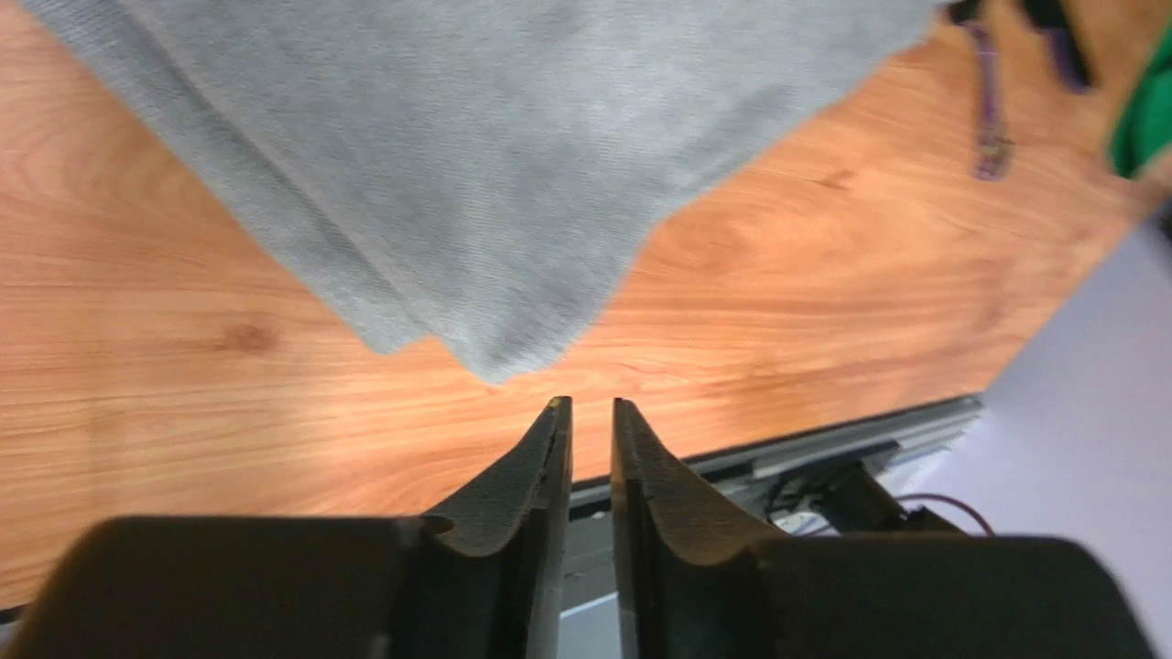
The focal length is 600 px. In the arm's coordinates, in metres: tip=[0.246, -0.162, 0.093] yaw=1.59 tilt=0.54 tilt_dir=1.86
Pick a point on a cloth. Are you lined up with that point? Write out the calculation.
Cloth: pixel (450, 147)
Where the gripper would land: (476, 255)
Gap right in the picture ≈ -0.001 m
Gap up in the picture ≈ 0.035 m
Picture right, in the arm's axes = (cos(yaw), sin(yaw)) = (cos(1.59), sin(1.59)) = (-0.019, 1.000)
Picture up, in the arm's axes = (-sin(yaw), cos(yaw)) = (-1.000, -0.019)
Move = gap right · picture right + gap up · picture up = -0.001 · (-0.019, 1.000) + 0.035 · (-1.000, -0.019) = (-0.035, -0.002) m
New position = tip + move = (0.246, -0.162) + (-0.035, -0.002) = (0.211, -0.164) m
Distance to move = √((-0.035)² + (-0.002)²) = 0.035 m
Lined up (within 0.02 m)? 0.035 ≥ 0.02, so no
